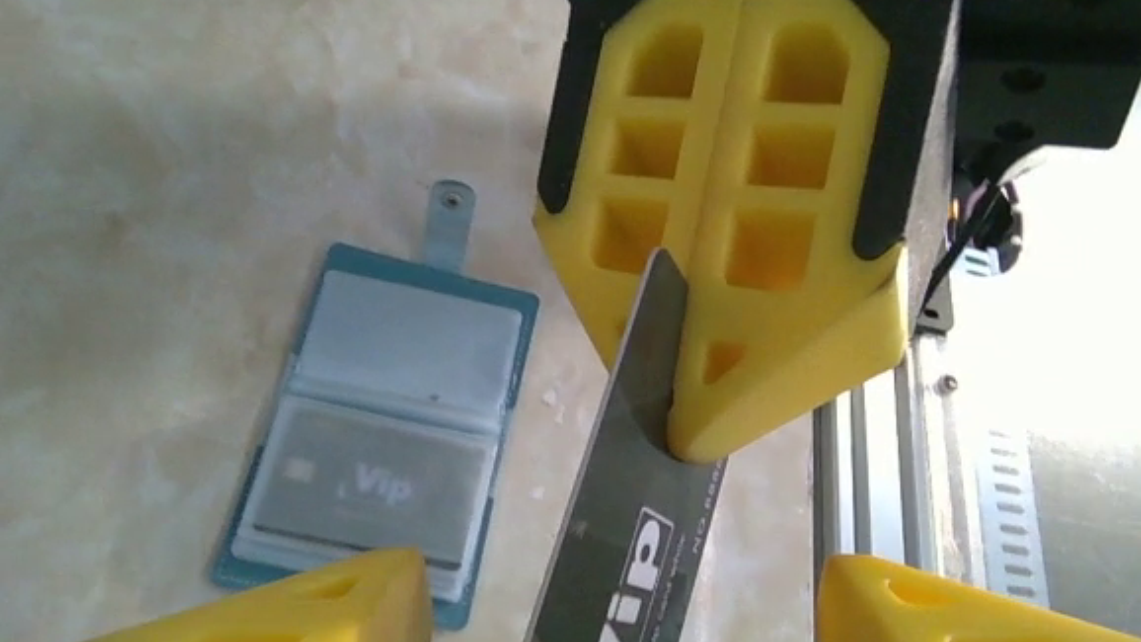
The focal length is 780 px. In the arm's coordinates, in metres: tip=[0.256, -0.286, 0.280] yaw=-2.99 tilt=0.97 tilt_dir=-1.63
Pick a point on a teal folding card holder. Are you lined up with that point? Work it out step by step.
Teal folding card holder: pixel (415, 346)
Going straight down, the gripper lands at: (625, 592)
Gap right in the picture ≈ -0.026 m
Gap up in the picture ≈ 0.139 m
Picture right, in the arm's axes = (cos(yaw), sin(yaw)) = (cos(-2.99), sin(-2.99)) = (-0.989, -0.151)
Picture up, in the arm's axes = (-sin(yaw), cos(yaw)) = (0.151, -0.989)
Move = gap right × picture right + gap up × picture up = -0.026 × (-0.989, -0.151) + 0.139 × (0.151, -0.989) = (0.047, -0.134) m
Target = tip + move = (0.256, -0.286) + (0.047, -0.134) = (0.303, -0.420) m
Distance to move = √(0.047² + (-0.134)²) = 0.142 m
Lined up (within 0.02 m)? 0.142 ≥ 0.02, so no
